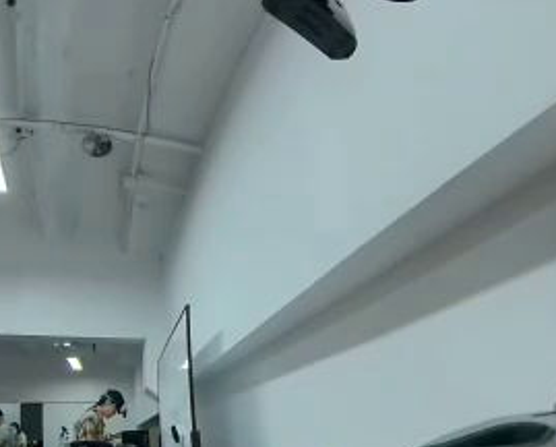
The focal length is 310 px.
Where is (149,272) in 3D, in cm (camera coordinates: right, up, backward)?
(-139.0, -47.2, -324.8)

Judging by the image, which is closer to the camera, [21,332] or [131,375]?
[21,332]

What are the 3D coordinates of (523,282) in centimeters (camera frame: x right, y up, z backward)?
(46.6, -8.1, -49.9)

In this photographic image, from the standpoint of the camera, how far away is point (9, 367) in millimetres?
3732

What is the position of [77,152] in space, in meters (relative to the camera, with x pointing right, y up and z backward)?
(-1.537, 0.637, -2.312)

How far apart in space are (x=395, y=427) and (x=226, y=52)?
2.065m

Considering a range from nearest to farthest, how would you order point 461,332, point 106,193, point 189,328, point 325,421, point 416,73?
point 461,332 → point 416,73 → point 325,421 → point 189,328 → point 106,193

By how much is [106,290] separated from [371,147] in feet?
10.004

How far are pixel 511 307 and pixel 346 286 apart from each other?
0.433 metres

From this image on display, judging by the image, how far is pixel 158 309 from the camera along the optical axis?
3046 mm

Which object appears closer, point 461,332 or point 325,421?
point 461,332

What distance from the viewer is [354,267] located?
756mm

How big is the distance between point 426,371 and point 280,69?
1270 mm

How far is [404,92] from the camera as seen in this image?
0.683 meters

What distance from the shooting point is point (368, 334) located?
0.804 meters

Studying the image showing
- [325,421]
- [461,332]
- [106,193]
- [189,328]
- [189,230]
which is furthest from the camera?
[106,193]

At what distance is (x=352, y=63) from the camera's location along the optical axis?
89.5 cm

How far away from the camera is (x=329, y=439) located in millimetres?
816

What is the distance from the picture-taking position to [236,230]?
4.655 ft

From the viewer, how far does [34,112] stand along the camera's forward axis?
196.8cm

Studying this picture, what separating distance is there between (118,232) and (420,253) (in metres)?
3.164

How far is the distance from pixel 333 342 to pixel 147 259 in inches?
113.97

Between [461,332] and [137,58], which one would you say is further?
[137,58]
